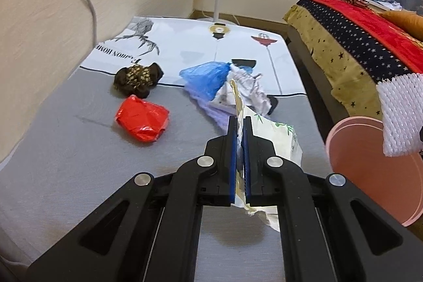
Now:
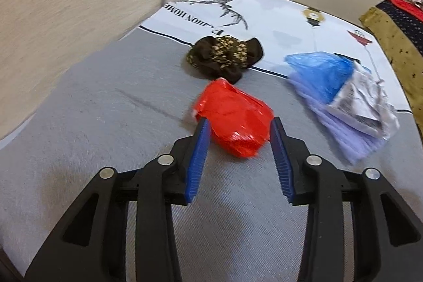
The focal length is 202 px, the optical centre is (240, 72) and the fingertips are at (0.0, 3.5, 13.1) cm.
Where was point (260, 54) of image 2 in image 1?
[160, 73]
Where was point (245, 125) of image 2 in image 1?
[145, 121]
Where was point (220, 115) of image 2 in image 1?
[129, 117]
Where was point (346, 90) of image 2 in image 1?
[224, 88]
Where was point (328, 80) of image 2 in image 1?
[212, 83]
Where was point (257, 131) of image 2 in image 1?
[154, 124]
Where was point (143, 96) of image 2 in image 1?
[88, 116]
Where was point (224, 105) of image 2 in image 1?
[132, 111]
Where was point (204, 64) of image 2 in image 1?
[123, 88]
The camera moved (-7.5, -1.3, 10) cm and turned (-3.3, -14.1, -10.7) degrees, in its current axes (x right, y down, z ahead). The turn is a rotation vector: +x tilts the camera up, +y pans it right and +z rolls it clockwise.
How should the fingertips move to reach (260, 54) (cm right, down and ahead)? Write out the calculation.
Match in image 1: (160, 73)
Lens distortion: too large to triangulate
Depth ~ 25.0 cm
Right of the camera = (x - centre x) * depth / focal length = (260 - 240) * 25.0 / 202 = 2.5 cm
Down from the camera = (y - centre y) * depth / focal length = (54 - 72) * 25.0 / 202 = -2.2 cm
From the fingertips = (right, down, depth) - fingertips = (2.5, -2.2, 25.0) - (0.0, 3.5, 13.1) = (2.5, -5.7, 11.9) cm
Would closing now pinch that exact spot? no
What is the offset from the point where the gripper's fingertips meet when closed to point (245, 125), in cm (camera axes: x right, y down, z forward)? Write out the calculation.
Match in image 1: (145, 121)
Lens distortion: too large to triangulate
Depth ~ 16.7 cm
Right of the camera = (x - centre x) * depth / focal length = (245 - 240) * 16.7 / 202 = 0.4 cm
Down from the camera = (y - centre y) * depth / focal length = (125 - 72) * 16.7 / 202 = 4.4 cm
From the fingertips = (right, down, depth) - fingertips = (0.4, 4.4, 16.7) - (0.0, 3.5, 13.1) = (0.4, 0.9, 3.6) cm
Would closing now pinch that exact spot? no
